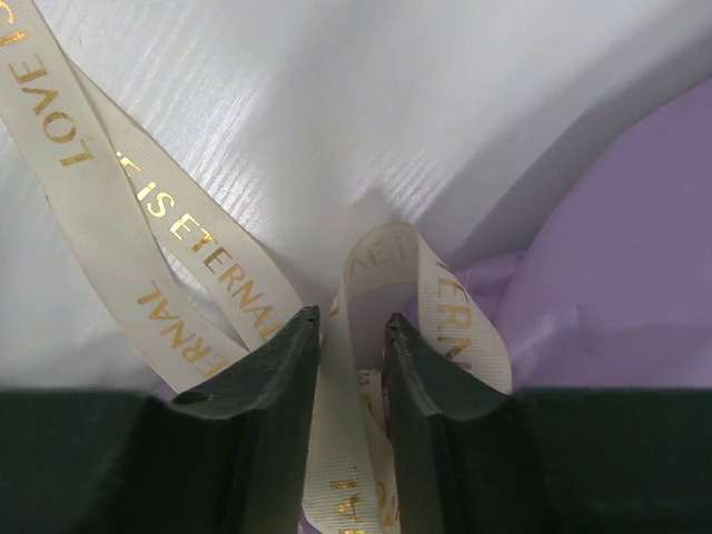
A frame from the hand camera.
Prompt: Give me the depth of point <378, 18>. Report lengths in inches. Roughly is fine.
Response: 6 inches

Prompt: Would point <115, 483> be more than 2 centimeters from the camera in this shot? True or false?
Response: true

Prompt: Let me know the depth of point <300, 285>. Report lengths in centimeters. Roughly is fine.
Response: 17 centimeters

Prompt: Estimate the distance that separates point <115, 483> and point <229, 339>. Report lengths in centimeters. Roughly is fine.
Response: 14 centimeters

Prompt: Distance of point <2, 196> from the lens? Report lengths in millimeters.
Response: 149 millimeters

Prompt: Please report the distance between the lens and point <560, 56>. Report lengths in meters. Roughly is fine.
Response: 0.15 meters

